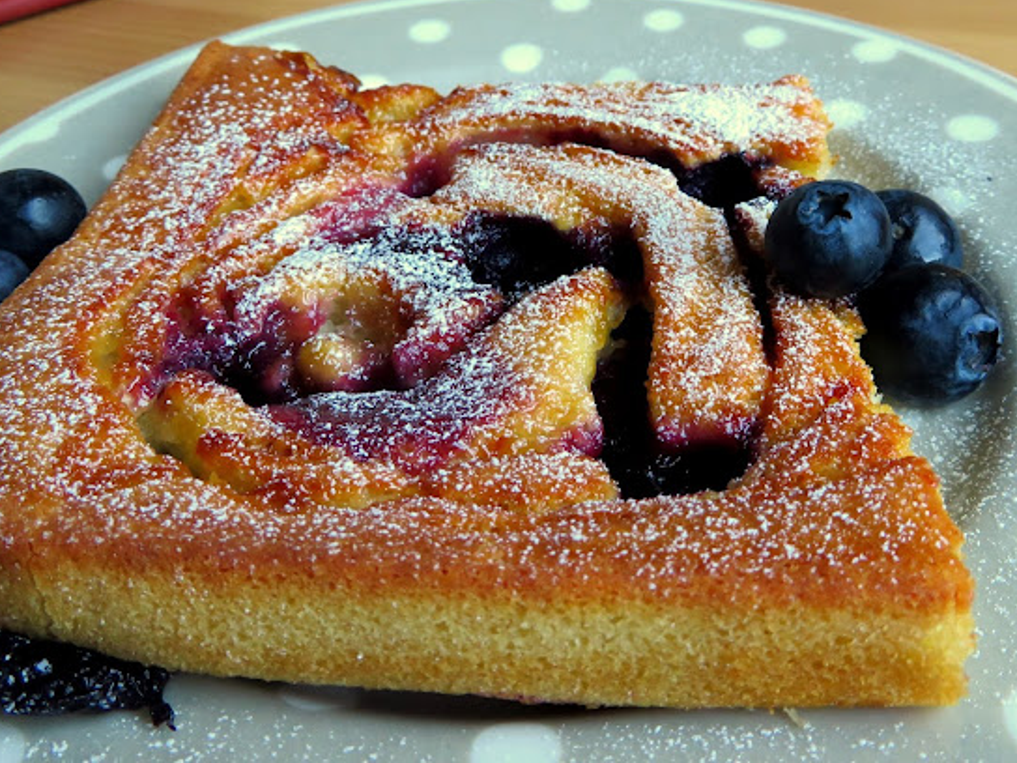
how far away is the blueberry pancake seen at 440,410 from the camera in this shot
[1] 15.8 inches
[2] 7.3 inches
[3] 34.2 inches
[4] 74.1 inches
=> [2] 7.3 inches
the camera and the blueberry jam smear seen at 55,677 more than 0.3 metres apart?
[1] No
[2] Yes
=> [1] No
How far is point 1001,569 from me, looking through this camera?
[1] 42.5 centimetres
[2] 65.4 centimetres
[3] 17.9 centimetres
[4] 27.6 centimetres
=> [3] 17.9 centimetres
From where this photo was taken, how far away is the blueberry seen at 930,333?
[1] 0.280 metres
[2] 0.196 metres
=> [2] 0.196 metres
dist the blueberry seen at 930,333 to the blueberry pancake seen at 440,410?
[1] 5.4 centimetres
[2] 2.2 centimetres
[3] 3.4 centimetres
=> [1] 5.4 centimetres
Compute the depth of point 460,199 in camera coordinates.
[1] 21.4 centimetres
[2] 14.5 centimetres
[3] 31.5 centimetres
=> [1] 21.4 centimetres
